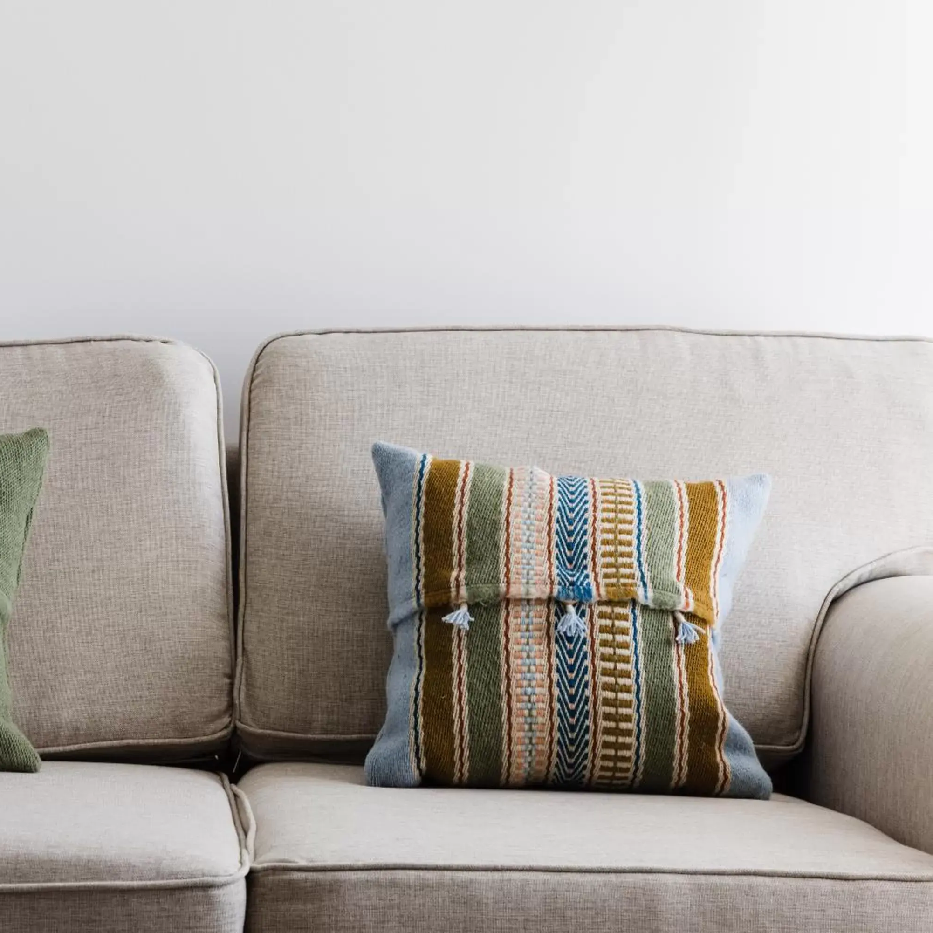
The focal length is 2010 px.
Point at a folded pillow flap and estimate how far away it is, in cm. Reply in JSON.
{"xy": [572, 536], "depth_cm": 239.2}
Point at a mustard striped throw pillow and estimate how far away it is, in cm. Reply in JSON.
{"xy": [561, 628], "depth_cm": 235.7}
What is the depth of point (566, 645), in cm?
235.7
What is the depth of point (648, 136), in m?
3.019
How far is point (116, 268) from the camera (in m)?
3.003
